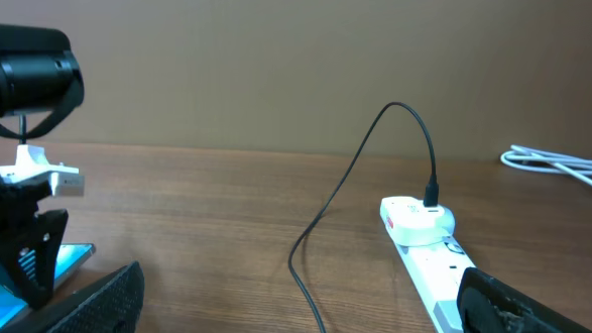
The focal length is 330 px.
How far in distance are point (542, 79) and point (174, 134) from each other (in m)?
0.691

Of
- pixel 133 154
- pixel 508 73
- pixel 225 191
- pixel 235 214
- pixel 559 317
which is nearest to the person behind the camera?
pixel 559 317

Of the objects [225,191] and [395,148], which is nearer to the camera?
[225,191]

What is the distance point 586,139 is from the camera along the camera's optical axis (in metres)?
0.588

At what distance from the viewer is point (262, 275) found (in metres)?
0.356

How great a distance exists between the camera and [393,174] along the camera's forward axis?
0.574 meters

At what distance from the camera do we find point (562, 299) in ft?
1.064

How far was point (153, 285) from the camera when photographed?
13.50 inches

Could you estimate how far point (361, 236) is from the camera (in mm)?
416

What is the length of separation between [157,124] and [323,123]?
1.106 ft

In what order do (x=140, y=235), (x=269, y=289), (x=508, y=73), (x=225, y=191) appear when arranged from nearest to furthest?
(x=269, y=289)
(x=140, y=235)
(x=225, y=191)
(x=508, y=73)

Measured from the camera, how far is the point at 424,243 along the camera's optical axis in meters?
0.354

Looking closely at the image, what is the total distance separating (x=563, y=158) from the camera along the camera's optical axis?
0.578 m

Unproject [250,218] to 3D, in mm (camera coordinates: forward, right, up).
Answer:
(453, -62, -71)

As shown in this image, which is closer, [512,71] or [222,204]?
[222,204]

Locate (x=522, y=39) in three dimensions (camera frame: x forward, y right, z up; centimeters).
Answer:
(52.7, 37.5, 20.9)

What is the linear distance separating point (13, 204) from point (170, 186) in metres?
0.286

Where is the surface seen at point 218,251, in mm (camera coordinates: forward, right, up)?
(390, -92, -101)

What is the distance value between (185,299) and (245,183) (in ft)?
0.792

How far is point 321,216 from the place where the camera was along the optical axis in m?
0.457

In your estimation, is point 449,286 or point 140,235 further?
point 140,235

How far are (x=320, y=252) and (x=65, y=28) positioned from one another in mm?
617

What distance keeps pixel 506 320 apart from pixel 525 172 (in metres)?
0.624
